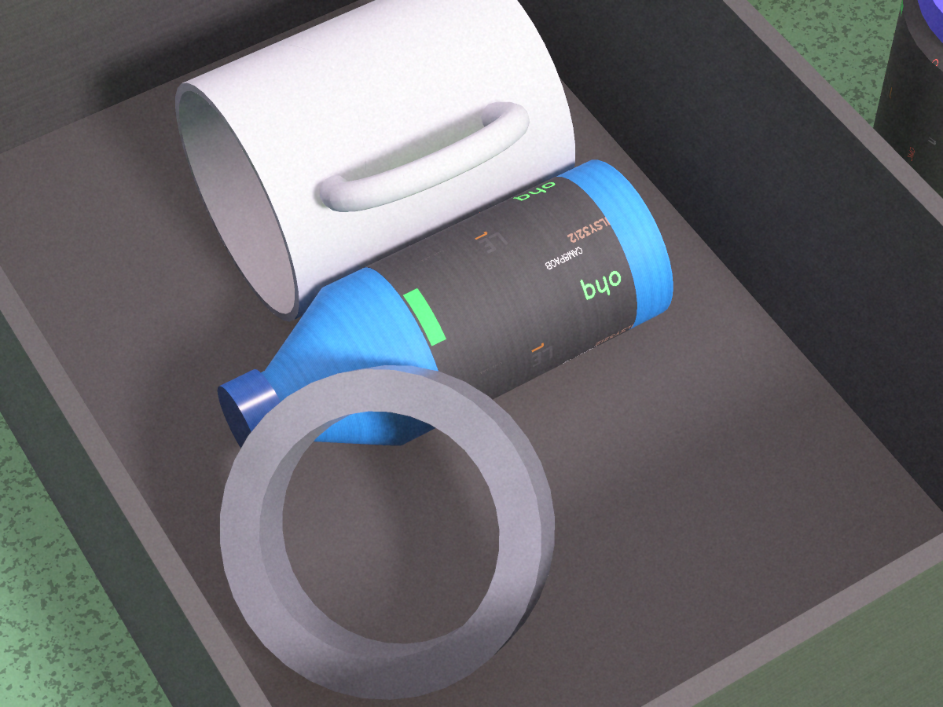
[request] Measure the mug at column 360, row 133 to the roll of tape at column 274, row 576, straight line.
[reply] About 15.1 centimeters, straight-line.
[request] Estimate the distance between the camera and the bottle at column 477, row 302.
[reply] The depth is 68.0 centimeters.
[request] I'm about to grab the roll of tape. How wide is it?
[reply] I'd say 10.4 centimeters.
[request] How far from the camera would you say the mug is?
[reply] The mug sits about 68.7 centimeters away.
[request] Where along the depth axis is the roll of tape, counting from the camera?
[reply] Maybe 64.7 centimeters.
